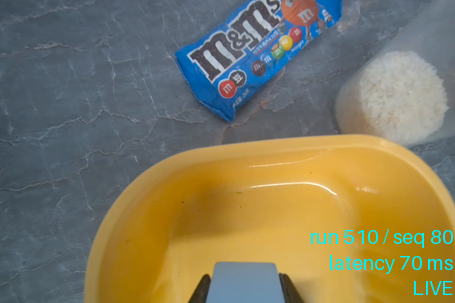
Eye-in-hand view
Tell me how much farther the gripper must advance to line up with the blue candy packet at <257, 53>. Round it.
0.10 metres ahead.
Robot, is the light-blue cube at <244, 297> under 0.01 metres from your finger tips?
No
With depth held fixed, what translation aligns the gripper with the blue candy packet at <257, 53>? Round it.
Move 0.01 metres right and 0.09 metres up.
